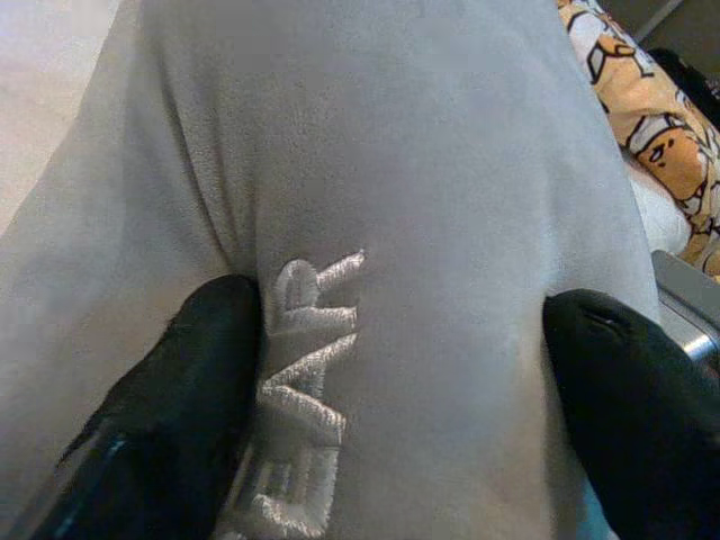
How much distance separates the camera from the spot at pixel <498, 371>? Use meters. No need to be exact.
0.08

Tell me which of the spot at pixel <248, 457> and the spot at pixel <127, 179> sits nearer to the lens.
spot at pixel <248, 457>

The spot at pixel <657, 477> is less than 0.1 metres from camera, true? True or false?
True

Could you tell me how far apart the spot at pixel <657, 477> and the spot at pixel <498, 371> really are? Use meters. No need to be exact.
0.03

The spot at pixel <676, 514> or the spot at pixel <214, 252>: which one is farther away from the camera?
spot at pixel <214, 252>

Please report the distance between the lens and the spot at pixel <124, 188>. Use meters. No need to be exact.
0.11

